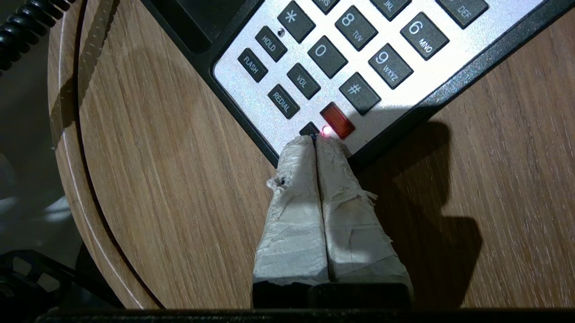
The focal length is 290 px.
(1) What depth does the camera see the lit red button at (337,120) at?
Solution: 121 millimeters
(2) The length of the small grey rectangular keys at (328,56) is what?
Solution: 15 millimeters
(3) What's the straight distance from the lit red button at (337,120) over to the small grey rectangular keys at (328,56)?
Solution: 26 millimeters
(4) Distance of the small grey rectangular keys at (328,56) from the lens?
Solution: 117 millimeters
